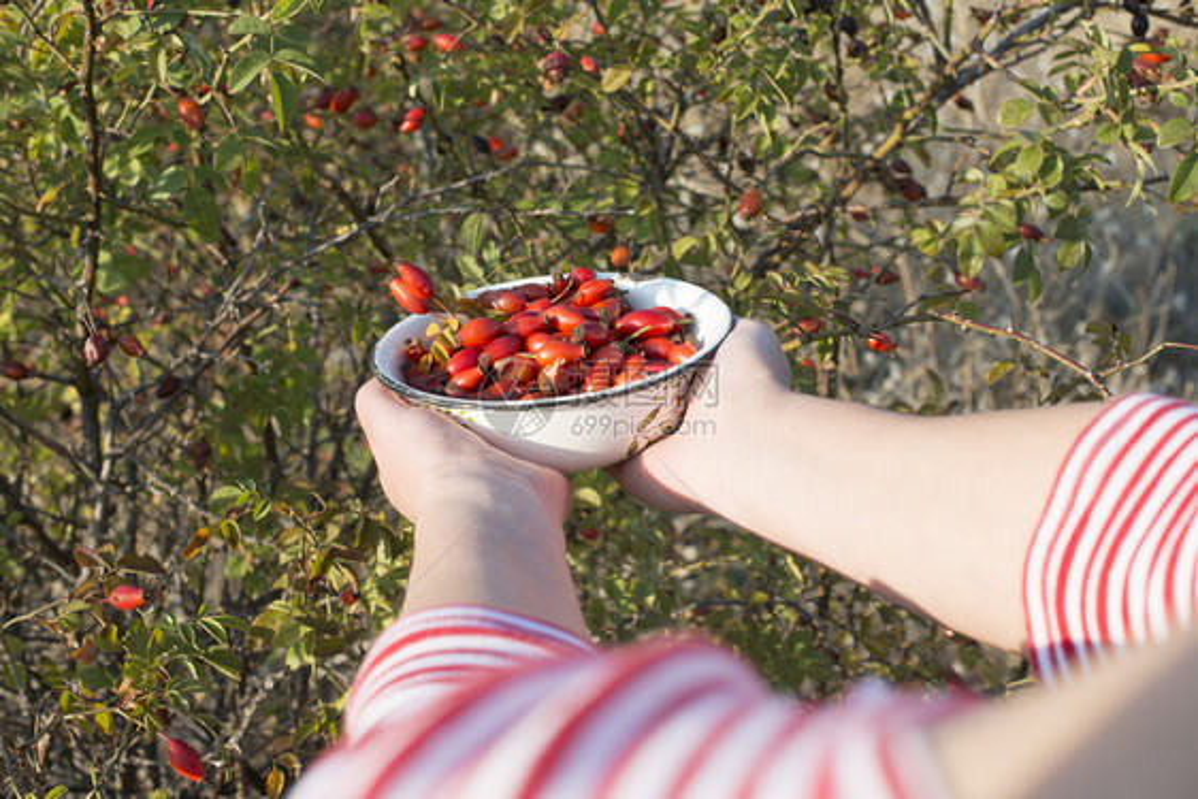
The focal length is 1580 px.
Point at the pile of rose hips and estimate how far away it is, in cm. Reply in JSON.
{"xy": [538, 337], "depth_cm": 76.3}
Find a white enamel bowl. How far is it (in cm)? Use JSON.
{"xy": [576, 414], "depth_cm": 72.7}
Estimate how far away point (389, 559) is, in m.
0.778
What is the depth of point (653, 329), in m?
0.778
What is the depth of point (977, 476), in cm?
60.2
